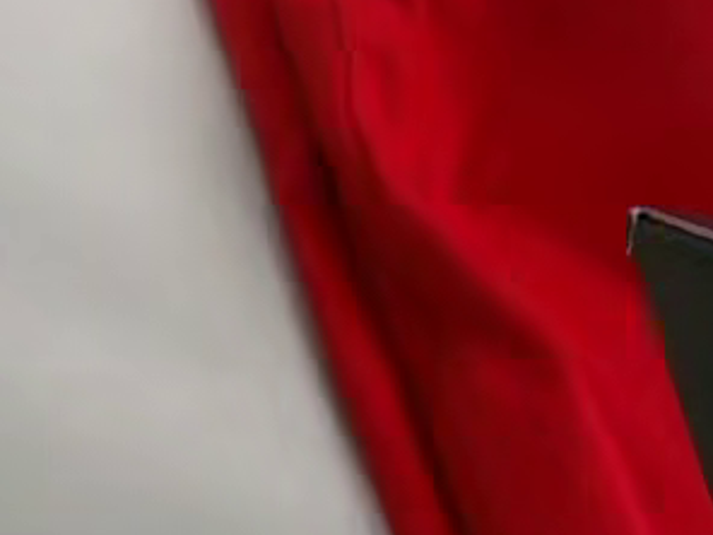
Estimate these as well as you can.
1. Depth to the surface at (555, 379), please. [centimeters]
~13.3 cm
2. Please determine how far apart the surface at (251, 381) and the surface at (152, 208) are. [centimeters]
~2.7 cm
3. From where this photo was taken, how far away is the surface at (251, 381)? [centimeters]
~12.7 cm
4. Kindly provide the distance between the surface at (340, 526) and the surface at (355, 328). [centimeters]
~2.7 cm
